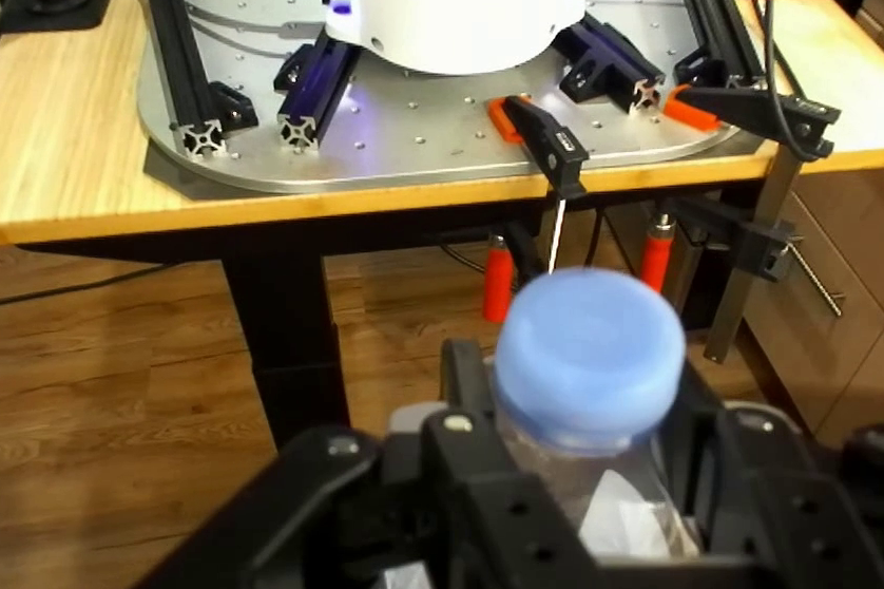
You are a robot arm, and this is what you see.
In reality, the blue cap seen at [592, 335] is 3.4 centimeters wide.
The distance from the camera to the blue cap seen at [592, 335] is 14.2 centimeters.
